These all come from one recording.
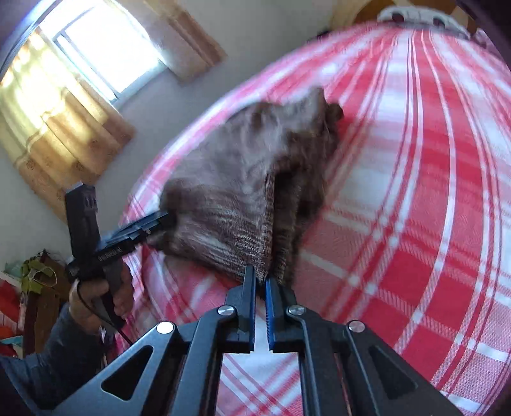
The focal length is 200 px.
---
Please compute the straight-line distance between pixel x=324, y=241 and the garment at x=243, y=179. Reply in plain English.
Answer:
A string stretched from pixel x=324, y=241 to the garment at x=243, y=179 would measure 9 centimetres.
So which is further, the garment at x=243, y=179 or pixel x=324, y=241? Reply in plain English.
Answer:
Of the pair the garment at x=243, y=179 and pixel x=324, y=241, the one farther out is the garment at x=243, y=179.
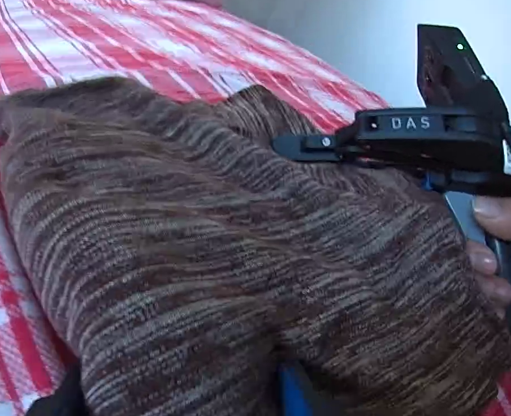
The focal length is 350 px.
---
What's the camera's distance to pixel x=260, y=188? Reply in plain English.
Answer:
The estimated depth of pixel x=260, y=188 from the camera is 18 centimetres.
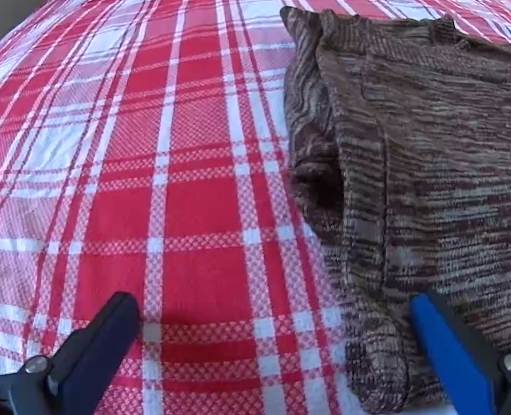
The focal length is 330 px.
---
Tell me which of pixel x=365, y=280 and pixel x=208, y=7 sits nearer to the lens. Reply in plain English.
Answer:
Comparing how far pixel x=365, y=280 and pixel x=208, y=7 are from the camera, the nearer is pixel x=365, y=280.
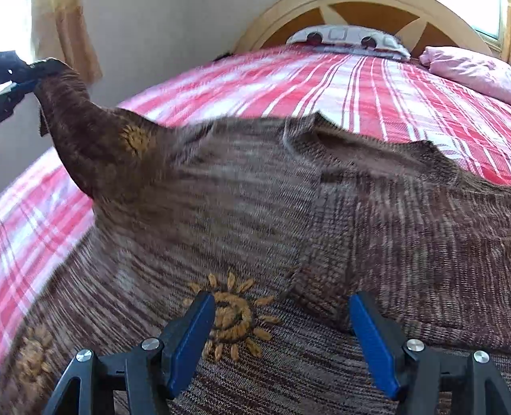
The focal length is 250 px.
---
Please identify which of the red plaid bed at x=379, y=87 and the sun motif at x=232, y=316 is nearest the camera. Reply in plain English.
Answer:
Between the red plaid bed at x=379, y=87 and the sun motif at x=232, y=316, the one more in the foreground is the sun motif.
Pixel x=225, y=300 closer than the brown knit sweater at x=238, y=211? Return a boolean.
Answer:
true
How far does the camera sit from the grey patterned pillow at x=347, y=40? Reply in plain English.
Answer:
From the lens, the grey patterned pillow at x=347, y=40 is about 96 centimetres away.
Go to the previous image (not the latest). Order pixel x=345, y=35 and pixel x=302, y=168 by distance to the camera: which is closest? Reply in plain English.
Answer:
Between pixel x=345, y=35 and pixel x=302, y=168, the lens is nearest to pixel x=302, y=168.
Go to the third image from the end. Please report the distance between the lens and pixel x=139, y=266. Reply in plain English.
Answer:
The distance from the camera to pixel x=139, y=266 comes out to 11 centimetres.
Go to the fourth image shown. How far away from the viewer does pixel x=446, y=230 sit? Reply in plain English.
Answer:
Measured from the camera, pixel x=446, y=230 is 13 centimetres away.
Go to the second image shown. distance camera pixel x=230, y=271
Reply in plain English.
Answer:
Pixel x=230, y=271 lies at roughly 12 centimetres from the camera.
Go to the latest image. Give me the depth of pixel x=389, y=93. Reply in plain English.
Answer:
From the lens, pixel x=389, y=93 is about 42 centimetres away.
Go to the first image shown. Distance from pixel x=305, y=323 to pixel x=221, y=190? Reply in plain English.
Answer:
Pixel x=221, y=190 and pixel x=305, y=323 sit about 13 centimetres from each other.
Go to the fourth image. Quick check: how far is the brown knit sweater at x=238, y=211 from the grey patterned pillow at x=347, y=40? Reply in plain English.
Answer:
The 3D distance between the brown knit sweater at x=238, y=211 and the grey patterned pillow at x=347, y=40 comes to 123 centimetres.
